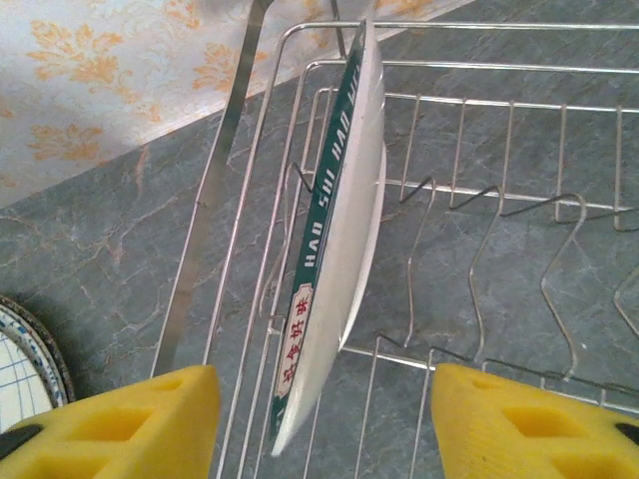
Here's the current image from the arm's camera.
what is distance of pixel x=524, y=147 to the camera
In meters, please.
0.264m
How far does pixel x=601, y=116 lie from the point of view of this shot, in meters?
0.258m
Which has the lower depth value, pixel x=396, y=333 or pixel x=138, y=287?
Pixel x=396, y=333
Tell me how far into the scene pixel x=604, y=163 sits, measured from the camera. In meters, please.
0.252m
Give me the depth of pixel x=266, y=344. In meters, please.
0.273m
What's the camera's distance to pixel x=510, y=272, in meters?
0.251m
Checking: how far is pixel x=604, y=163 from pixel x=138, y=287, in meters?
0.345m
